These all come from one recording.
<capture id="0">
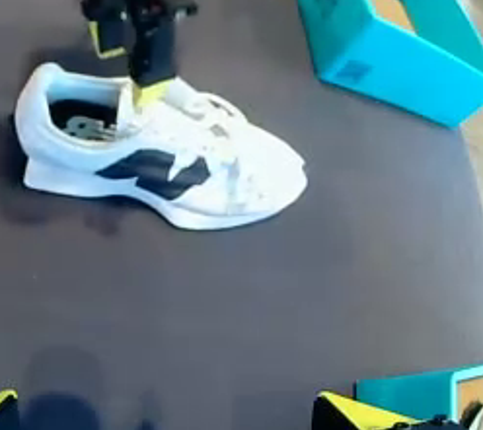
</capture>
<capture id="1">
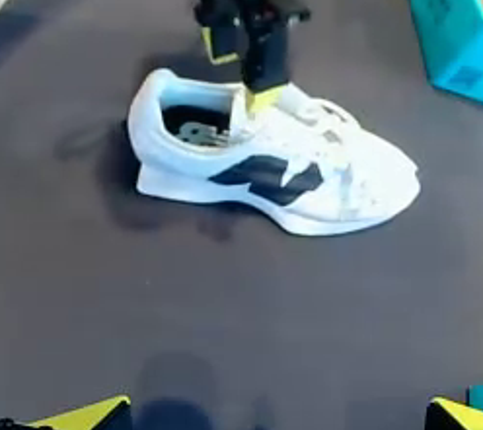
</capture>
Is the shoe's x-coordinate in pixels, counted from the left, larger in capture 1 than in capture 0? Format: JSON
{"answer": "yes"}

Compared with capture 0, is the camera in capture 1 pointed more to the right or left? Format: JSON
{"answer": "left"}

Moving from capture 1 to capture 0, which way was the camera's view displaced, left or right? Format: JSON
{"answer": "right"}

